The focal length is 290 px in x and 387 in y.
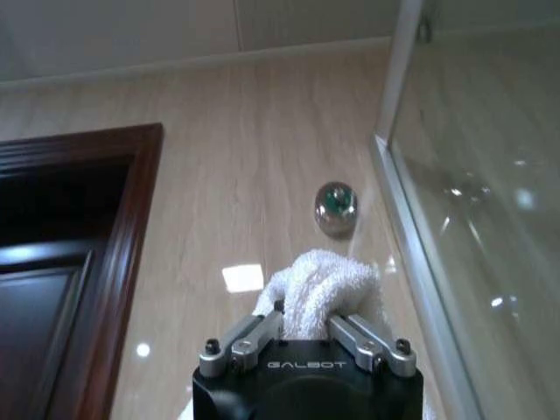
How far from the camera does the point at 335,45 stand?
72.4 cm

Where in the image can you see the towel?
(318,284)

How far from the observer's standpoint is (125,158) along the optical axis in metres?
0.561

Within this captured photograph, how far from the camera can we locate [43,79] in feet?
2.374

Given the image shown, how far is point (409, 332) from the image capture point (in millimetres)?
393

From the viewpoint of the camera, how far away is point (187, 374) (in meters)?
0.383
